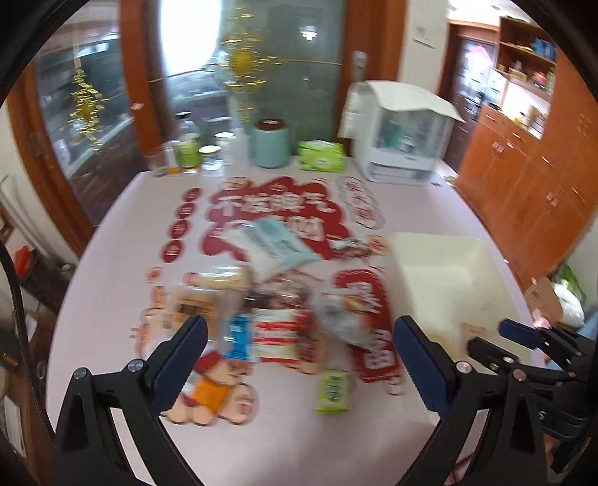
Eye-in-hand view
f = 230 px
(1) Between the small green packet at column 332, row 387 and the spot at column 328, row 96, what's the distance, in metres? Return JSON.
Solution: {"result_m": 0.742}
(2) farther from camera: the small green packet at column 332, row 387 or the spot at column 141, row 92? Return JSON.
Solution: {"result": "spot at column 141, row 92"}
(3) What's the camera depth reading for the spot at column 143, row 107, in metres? Return JSON.
Solution: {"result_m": 0.488}
(4) depth from camera for the spot at column 322, row 196
(Unit: metres) Return JSON.
Solution: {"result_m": 0.559}
